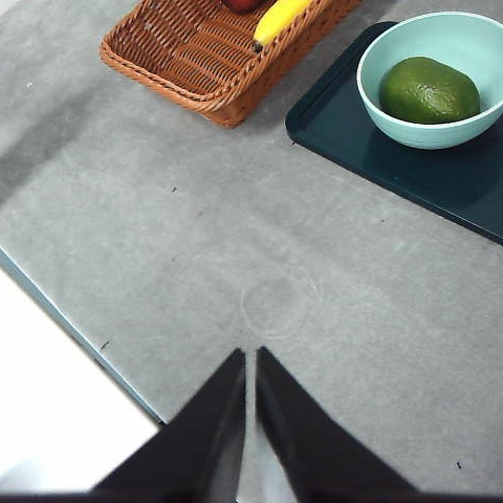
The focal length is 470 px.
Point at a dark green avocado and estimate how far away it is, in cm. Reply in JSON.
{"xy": [429, 91], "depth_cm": 36.0}
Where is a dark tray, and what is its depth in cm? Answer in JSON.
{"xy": [491, 200], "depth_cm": 36.1}
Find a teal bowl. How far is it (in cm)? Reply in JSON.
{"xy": [497, 47], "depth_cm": 36.9}
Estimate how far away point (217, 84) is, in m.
0.509
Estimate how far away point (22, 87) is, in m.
0.625
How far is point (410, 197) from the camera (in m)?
0.380
